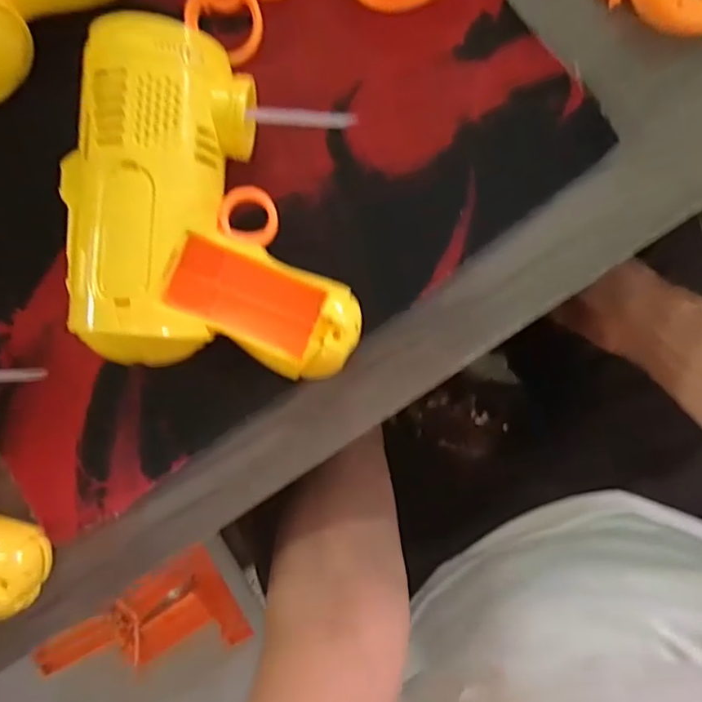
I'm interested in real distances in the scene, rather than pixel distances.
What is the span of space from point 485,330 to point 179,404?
146 millimetres

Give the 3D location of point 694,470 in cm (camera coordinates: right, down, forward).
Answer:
(23.0, 8.0, 38.9)

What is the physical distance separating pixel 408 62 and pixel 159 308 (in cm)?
15.6

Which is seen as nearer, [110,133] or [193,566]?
[110,133]

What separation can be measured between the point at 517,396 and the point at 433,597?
18.5 cm

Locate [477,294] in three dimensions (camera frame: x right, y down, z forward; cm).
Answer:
(5.7, -2.6, 26.2)

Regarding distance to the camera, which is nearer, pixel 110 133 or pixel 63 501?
pixel 110 133

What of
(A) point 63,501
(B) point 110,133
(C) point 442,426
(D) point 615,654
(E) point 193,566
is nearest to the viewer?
(B) point 110,133

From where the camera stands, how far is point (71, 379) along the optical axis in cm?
28.6

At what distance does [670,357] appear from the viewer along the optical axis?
0.32 meters

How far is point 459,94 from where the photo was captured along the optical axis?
25.9cm

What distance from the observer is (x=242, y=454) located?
277 millimetres

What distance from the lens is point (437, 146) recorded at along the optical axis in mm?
261

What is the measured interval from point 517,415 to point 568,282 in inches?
9.36

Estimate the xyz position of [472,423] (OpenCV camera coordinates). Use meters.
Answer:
(0.100, 0.059, 0.480)

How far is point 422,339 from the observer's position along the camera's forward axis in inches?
10.31

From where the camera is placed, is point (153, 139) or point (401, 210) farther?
point (401, 210)

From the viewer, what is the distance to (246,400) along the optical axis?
10.75 inches

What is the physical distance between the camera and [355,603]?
0.934 ft

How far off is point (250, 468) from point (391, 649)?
11.0 cm

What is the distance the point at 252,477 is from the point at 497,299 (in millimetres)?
142

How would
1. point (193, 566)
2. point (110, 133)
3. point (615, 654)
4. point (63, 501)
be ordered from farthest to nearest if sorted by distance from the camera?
point (193, 566) → point (63, 501) → point (615, 654) → point (110, 133)

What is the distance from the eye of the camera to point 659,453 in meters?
0.40
